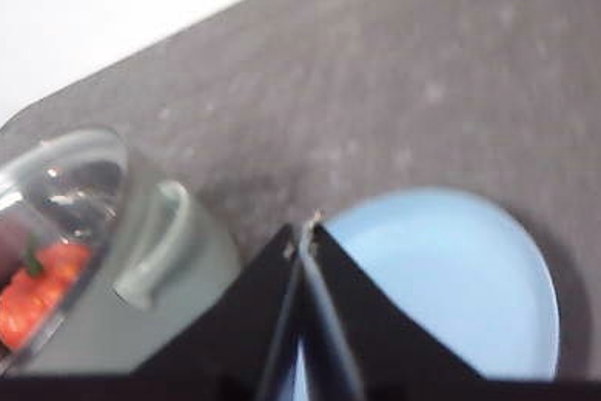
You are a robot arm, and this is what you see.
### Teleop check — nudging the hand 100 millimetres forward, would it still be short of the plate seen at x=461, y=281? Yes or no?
Yes

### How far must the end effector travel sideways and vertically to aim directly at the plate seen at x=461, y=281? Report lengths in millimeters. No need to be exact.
Right by 91 millimetres and down by 161 millimetres

